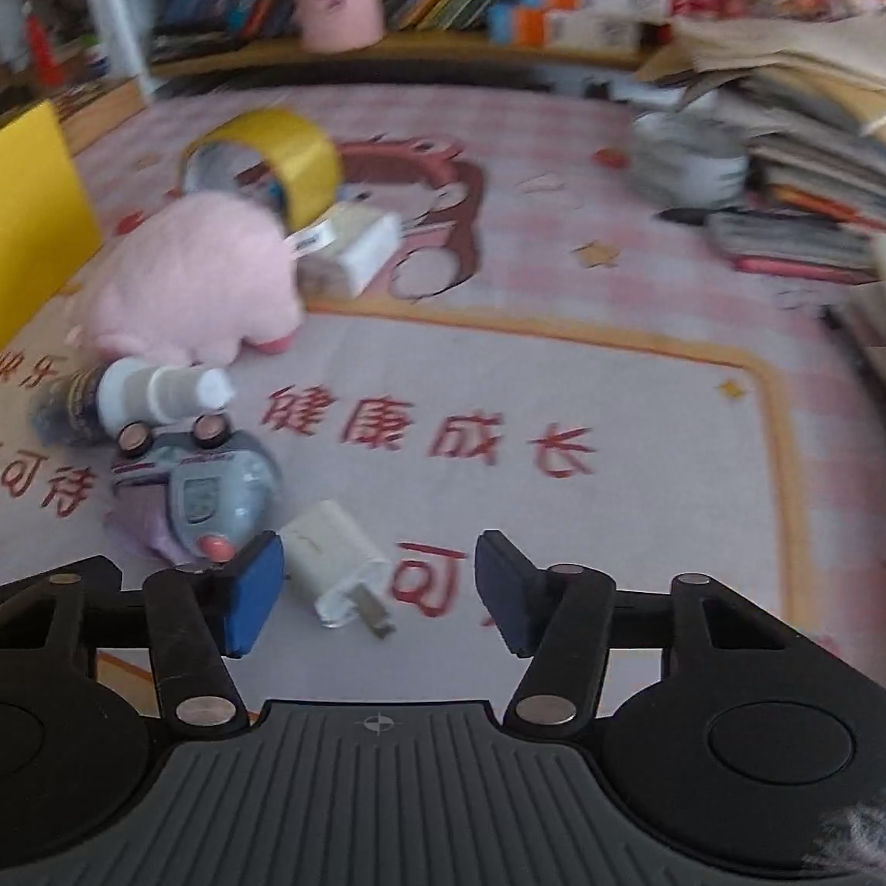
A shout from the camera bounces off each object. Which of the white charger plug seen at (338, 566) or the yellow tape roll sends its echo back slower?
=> The yellow tape roll.
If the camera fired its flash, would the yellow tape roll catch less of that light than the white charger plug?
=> Yes.
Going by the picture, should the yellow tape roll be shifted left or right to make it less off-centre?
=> Right.
